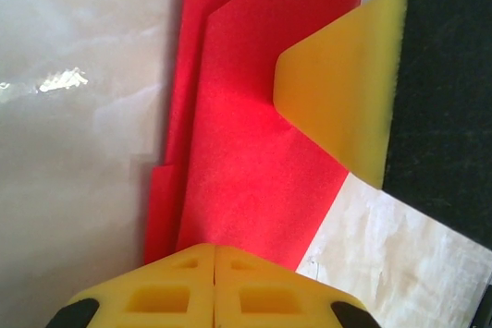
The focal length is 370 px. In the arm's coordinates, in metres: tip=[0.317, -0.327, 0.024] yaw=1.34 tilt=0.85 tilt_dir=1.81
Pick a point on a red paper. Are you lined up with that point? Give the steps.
Red paper: pixel (263, 186)
Where the gripper would land if lowered straight down: (198, 254)
Gap right in the image ≈ 0.025 m
Gap up in the image ≈ 0.014 m
Image right, in the arm's axes = (cos(yaw), sin(yaw)) = (cos(1.34), sin(1.34)) = (0.229, 0.973)
Image up, in the arm's axes = (-sin(yaw), cos(yaw)) = (-0.973, 0.229)
Move = gap right × image right + gap up × image up = 0.025 × (0.229, 0.973) + 0.014 × (-0.973, 0.229) = (-0.008, 0.028) m
New position = tip + move = (0.317, -0.327) + (-0.008, 0.028) = (0.309, -0.299) m
Distance to move = √((-0.008)² + 0.028²) = 0.029 m
Lined up (within 0.02 m)? 0.029 ≥ 0.02, so no
